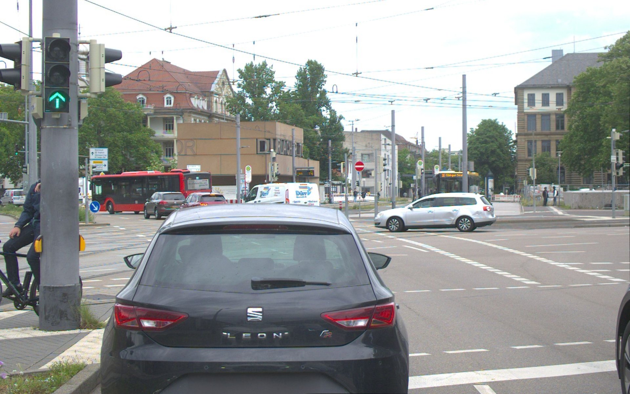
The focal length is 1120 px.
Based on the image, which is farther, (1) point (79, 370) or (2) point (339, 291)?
(1) point (79, 370)

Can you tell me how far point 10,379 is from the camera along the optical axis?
819 cm

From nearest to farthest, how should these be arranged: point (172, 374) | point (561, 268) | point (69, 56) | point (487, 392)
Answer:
point (172, 374), point (487, 392), point (69, 56), point (561, 268)

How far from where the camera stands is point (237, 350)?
5.62 m

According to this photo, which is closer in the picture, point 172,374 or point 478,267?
point 172,374

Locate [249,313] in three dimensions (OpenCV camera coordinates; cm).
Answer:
(-32, 61, 572)

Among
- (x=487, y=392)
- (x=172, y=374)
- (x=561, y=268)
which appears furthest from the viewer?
(x=561, y=268)

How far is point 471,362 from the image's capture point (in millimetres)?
10374

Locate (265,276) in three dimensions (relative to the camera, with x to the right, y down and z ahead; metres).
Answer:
(-0.24, 0.42, 5.70)

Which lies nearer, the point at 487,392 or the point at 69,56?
the point at 487,392

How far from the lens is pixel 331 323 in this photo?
225 inches

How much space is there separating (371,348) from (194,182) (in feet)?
232

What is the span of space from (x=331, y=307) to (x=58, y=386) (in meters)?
3.29

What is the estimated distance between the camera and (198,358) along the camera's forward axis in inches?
223

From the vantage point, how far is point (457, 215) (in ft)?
142

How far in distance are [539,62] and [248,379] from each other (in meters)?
30.9

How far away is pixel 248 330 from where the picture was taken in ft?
18.7

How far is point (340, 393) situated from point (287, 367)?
0.31 m

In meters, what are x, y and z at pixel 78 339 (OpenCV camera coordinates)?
(-2.42, 1.50, 11.59)

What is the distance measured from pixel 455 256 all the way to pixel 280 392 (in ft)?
70.4

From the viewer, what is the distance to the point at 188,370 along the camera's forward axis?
5.66 metres

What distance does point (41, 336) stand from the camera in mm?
11980

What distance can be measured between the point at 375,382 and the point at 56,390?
314 cm
